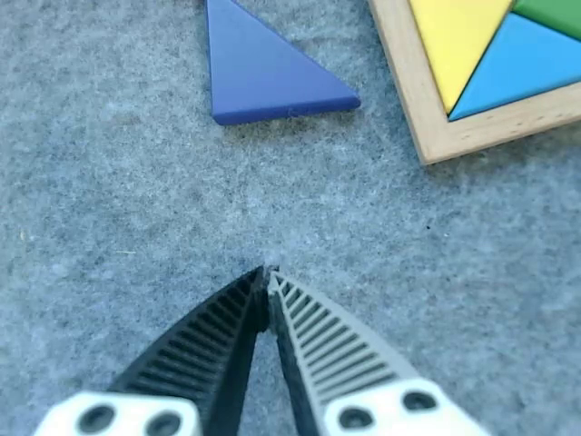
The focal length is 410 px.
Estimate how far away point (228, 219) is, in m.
0.14
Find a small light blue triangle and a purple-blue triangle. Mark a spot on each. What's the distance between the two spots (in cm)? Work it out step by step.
Small light blue triangle: at (531, 59), depth ~ 11.4 cm
Purple-blue triangle: at (263, 79), depth ~ 12.9 cm
Difference across the image ~ 7.5 cm
Depth difference = 12.9 - 11.4 = 1.5 cm
Straight-line distance = sqrt(difference across the image**2 + depth difference**2) = sqrt(7.5**2 + 1.5**2) = 7.6 cm
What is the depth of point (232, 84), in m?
0.13
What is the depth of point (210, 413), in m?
0.08
